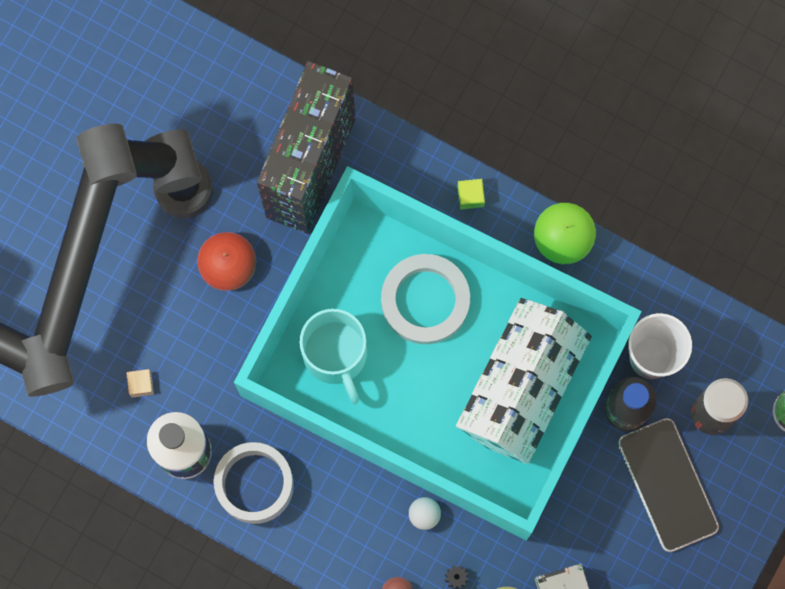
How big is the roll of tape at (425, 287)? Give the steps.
Real size ≈ 11.3 cm
Endpoints: (425, 254), (425, 343)
Apparent size = 343 − 254 = 89 px
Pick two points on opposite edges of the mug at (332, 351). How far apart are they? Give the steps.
Real size ≈ 9.1 cm
Endpoints: (327, 382), (339, 310)
Apparent size = √((339 − 327)² + (382 − 310)²) = 73 px
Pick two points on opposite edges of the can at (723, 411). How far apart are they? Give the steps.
Real size ≈ 5.0 cm
Endpoints: (704, 392), (734, 422)
Apparent size = √((734 − 704)² + (422 − 392)²) = 42 px
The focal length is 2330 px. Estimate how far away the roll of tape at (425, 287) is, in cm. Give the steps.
Distance = focal length × real size / apparent size = 2330 × 11.3 / 89 = 295.8 cm
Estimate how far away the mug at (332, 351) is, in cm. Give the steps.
Distance = focal length × real size / apparent size = 2330 × 9.1 / 73 = 290.5 cm
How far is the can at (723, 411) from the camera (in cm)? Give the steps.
Distance = focal length × real size / apparent size = 2330 × 5.0 / 42 = 277.4 cm
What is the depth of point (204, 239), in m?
2.958
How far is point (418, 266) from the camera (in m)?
2.923
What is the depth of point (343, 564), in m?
2.883
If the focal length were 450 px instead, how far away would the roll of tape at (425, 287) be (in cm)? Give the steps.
Distance = focal length × real size / apparent size = 450 × 11.3 / 89 = 57.1 cm
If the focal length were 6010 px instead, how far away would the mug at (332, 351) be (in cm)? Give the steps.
Distance = focal length × real size / apparent size = 6010 × 9.1 / 73 = 749.2 cm
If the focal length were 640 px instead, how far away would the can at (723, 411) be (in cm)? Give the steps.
Distance = focal length × real size / apparent size = 640 × 5.0 / 42 = 76.2 cm
